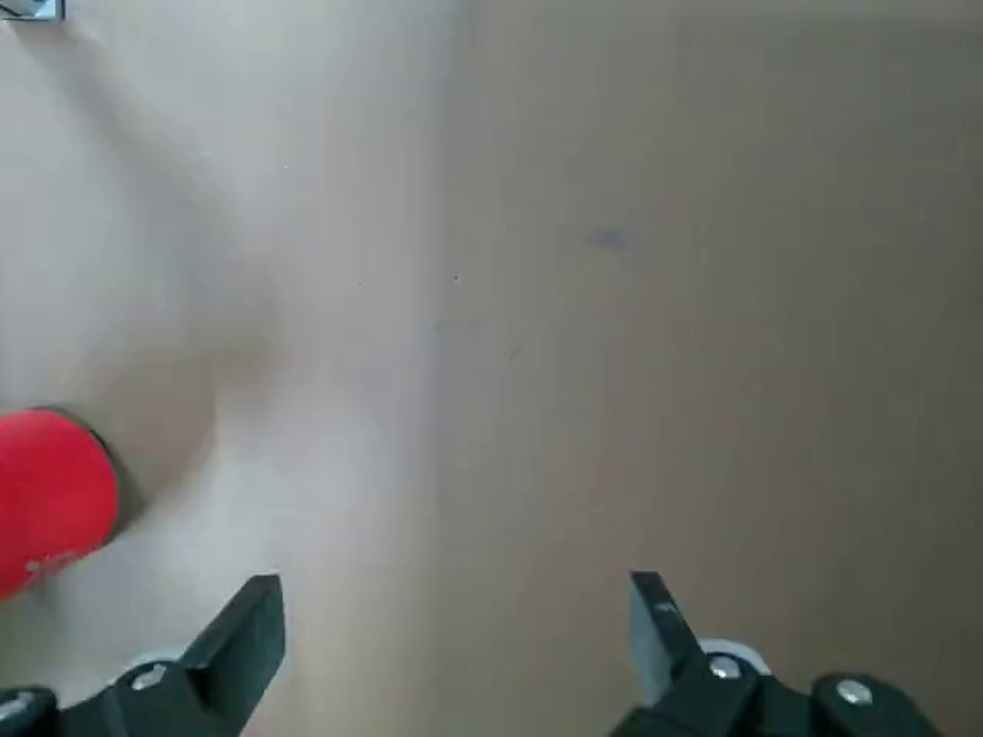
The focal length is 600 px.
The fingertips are nineteen inches off the work surface.
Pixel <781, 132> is zero inches above the work surface.
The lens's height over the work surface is twenty-five inches.
